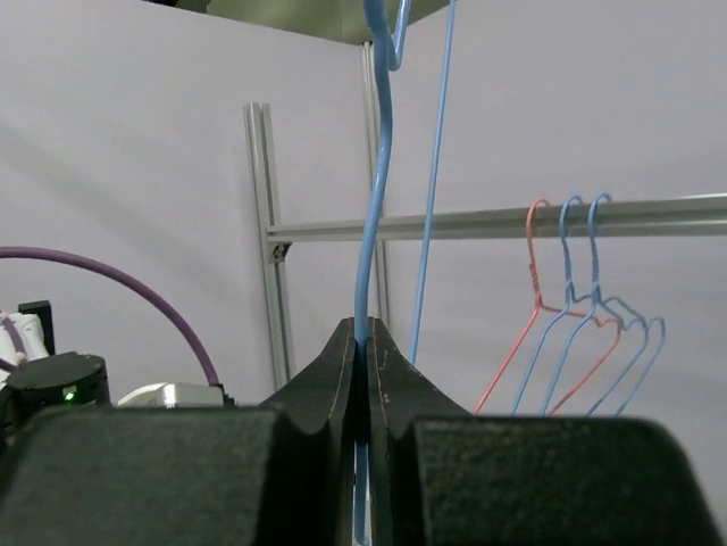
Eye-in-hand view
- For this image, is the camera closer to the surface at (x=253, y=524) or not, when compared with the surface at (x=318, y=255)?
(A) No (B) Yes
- B
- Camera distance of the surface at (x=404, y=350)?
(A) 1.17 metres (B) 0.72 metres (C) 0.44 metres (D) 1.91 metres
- A
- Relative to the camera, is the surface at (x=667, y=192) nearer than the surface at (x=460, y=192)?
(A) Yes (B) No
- A
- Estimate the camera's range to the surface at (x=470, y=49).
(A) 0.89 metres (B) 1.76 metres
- A
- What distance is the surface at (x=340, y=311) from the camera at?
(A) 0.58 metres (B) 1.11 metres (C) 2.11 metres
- B
